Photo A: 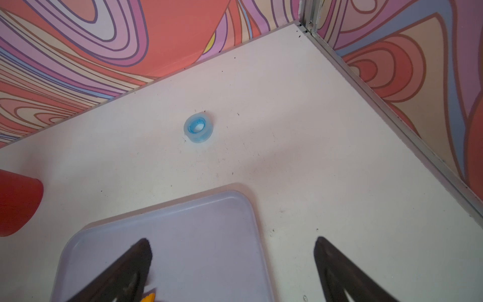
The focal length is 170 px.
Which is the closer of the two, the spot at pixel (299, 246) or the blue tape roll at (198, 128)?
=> The spot at pixel (299, 246)
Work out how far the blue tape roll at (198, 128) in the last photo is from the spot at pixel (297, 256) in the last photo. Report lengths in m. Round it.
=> 0.26 meters
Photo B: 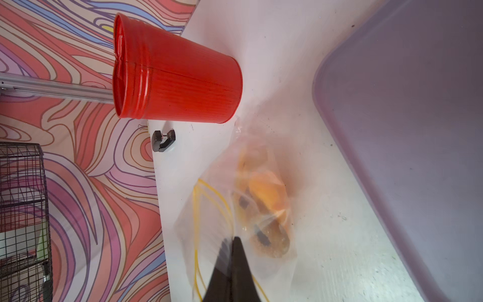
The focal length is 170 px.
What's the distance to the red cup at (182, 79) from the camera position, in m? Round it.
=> 0.20 meters
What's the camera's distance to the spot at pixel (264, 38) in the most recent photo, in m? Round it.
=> 0.24 meters
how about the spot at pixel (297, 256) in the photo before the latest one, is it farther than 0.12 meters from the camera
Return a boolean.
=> True
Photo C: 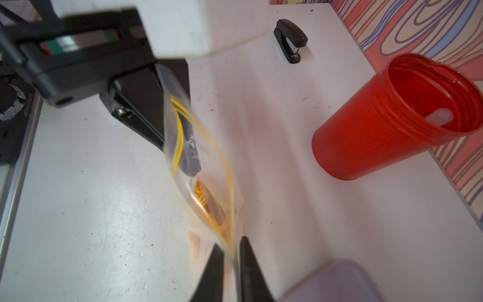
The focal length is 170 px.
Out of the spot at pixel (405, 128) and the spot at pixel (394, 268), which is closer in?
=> The spot at pixel (405, 128)
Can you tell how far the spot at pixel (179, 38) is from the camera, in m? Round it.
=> 0.06 meters
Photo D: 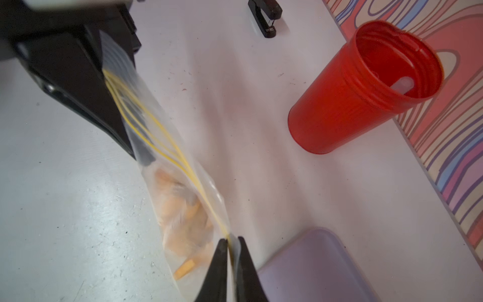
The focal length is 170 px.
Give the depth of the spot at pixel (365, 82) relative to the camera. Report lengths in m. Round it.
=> 0.18 meters
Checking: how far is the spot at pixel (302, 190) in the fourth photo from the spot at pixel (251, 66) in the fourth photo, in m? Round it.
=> 0.25 meters
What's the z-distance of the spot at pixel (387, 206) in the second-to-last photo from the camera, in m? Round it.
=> 0.30 meters
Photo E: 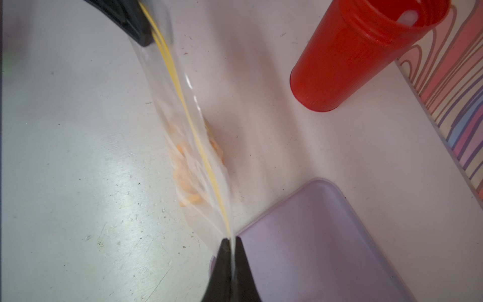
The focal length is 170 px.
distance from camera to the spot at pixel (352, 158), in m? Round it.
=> 0.29 meters
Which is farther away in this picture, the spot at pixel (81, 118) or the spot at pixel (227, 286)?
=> The spot at pixel (81, 118)
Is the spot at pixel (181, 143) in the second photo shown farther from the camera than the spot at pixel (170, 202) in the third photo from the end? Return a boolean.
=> True
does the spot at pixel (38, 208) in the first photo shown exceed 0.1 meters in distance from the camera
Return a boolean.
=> True
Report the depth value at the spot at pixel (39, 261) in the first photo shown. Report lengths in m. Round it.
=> 0.28 meters
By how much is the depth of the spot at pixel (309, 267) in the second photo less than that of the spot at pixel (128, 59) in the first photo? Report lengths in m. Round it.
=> 0.20 meters
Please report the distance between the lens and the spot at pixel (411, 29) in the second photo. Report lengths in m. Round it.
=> 0.13 meters
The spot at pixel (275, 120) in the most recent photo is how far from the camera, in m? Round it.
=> 0.29 meters
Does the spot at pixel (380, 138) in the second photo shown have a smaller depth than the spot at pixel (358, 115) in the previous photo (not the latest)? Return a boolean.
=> True
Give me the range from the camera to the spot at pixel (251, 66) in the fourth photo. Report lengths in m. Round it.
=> 0.35 meters
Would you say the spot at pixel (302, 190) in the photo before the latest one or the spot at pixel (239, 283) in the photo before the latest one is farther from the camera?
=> The spot at pixel (302, 190) in the photo before the latest one
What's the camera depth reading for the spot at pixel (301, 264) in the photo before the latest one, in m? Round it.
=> 0.25 meters
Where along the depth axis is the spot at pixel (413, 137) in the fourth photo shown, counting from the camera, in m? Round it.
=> 0.36 meters
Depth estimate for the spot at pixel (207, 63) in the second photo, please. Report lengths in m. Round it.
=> 0.22 meters
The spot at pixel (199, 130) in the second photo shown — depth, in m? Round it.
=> 0.37 meters
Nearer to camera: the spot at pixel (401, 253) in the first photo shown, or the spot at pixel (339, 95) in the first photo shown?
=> The spot at pixel (401, 253) in the first photo shown
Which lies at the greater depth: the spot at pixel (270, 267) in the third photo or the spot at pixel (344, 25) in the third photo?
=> The spot at pixel (344, 25) in the third photo
